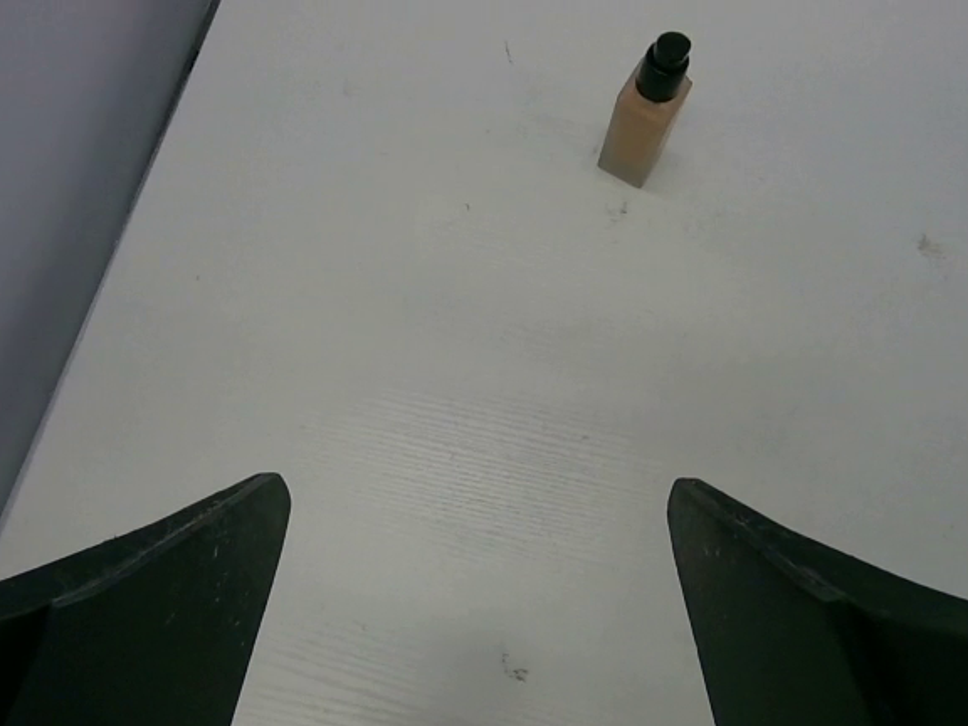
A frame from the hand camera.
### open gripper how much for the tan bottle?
~3.2 cm.

